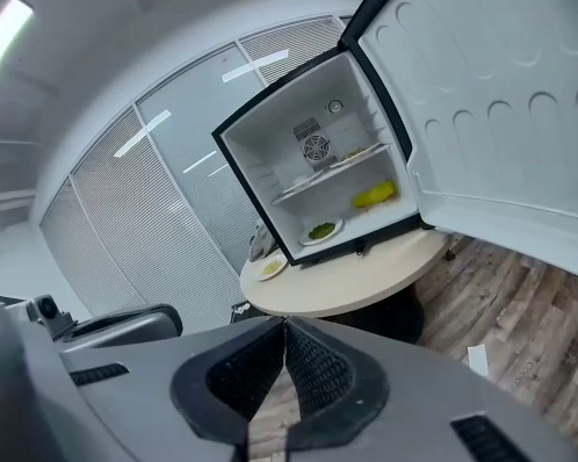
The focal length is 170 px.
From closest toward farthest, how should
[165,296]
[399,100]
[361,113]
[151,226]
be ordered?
[399,100] → [361,113] → [151,226] → [165,296]

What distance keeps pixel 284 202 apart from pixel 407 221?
382 mm

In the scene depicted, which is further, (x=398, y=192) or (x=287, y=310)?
(x=398, y=192)

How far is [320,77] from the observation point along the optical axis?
34.8 centimetres

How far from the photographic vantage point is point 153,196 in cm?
135.7

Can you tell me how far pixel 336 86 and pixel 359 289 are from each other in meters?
0.568

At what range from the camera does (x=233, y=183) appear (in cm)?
139.1

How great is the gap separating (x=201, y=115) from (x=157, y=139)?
1.537 ft

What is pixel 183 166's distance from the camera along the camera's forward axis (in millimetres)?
1327

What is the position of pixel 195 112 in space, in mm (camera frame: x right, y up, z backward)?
(-806, 1039, -1244)

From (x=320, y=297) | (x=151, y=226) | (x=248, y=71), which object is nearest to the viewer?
(x=320, y=297)

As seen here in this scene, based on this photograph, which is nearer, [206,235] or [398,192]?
[398,192]

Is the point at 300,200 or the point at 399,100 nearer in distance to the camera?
the point at 399,100

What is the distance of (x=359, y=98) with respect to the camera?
380 millimetres

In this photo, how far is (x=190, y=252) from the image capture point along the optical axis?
149.2cm

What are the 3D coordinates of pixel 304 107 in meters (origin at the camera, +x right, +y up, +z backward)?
(0.053, 0.403, -0.503)

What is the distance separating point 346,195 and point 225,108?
1.354 metres

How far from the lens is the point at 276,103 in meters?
0.397

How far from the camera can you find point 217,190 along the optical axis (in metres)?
1.392

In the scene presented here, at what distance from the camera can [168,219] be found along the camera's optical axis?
1413 millimetres

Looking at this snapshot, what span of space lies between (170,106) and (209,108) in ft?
1.315

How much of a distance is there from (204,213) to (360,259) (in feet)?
4.469

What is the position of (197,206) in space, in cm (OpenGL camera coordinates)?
(-78.8, 21.8, -140.5)
